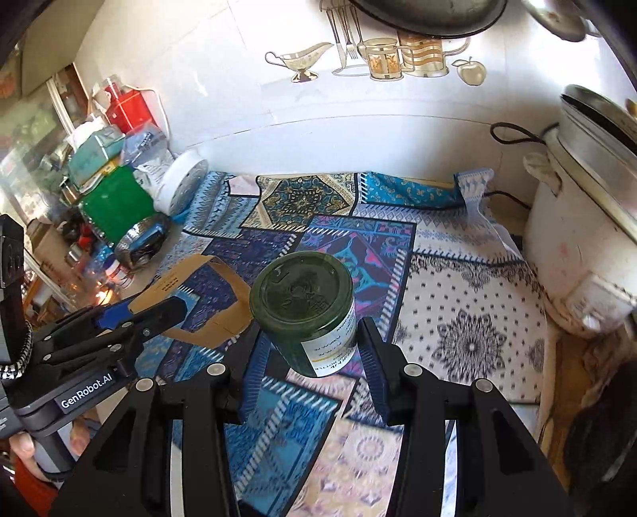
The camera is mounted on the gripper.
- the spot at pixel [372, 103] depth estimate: 13 inches.
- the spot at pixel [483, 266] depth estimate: 12 inches.
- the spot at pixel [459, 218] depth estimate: 15 inches.
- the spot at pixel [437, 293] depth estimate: 12 inches.
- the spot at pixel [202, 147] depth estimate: 22 inches.
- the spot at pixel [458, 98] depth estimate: 10 inches.
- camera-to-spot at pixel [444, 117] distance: 12 inches.
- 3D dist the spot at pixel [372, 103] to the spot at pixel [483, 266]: 12 inches.
